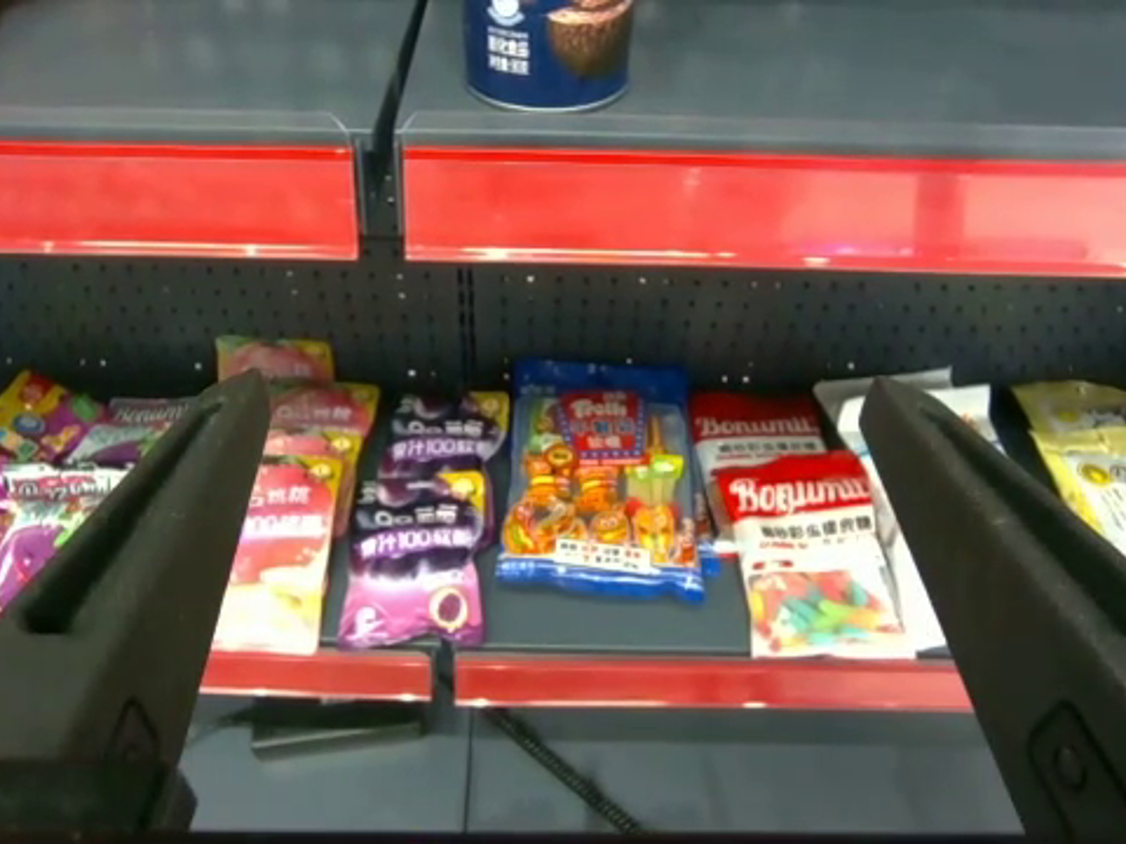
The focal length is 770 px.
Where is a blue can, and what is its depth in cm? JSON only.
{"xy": [547, 45], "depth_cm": 26.9}
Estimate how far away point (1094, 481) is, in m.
0.649
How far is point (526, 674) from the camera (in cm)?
54.7
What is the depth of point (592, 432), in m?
0.641
